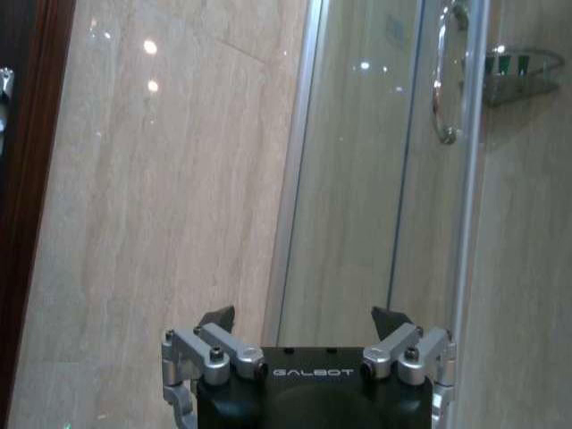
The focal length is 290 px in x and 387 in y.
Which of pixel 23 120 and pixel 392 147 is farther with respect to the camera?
pixel 23 120

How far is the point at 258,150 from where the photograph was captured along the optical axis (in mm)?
749

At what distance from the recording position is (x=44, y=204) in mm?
555

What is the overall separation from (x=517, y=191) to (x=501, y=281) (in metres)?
0.25

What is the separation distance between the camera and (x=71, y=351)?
0.59 meters

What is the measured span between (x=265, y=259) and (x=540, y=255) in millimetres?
914

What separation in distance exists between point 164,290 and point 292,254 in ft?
1.03

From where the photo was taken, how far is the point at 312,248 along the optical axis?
68.5 centimetres

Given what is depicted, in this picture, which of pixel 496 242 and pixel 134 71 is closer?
pixel 134 71

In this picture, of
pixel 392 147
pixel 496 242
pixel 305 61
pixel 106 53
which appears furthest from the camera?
pixel 496 242

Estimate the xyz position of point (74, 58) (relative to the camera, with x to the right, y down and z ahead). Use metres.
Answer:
(-0.430, -0.242, 0.581)

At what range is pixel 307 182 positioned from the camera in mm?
747

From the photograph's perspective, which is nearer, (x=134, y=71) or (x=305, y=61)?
(x=134, y=71)

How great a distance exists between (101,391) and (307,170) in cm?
59.7

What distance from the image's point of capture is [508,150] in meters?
1.09

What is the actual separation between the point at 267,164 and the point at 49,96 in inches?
17.98

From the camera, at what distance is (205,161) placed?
0.69m

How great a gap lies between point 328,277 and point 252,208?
253 millimetres

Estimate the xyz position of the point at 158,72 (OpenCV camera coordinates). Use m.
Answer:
(-0.290, -0.245, 0.646)

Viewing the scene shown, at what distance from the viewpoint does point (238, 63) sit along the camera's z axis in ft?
2.37

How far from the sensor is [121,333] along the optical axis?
63.1cm

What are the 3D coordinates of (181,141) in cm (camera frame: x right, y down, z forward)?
(-24.7, -13.5, 67.0)

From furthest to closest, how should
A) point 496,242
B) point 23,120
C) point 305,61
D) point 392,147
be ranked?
point 496,242 > point 305,61 > point 23,120 > point 392,147
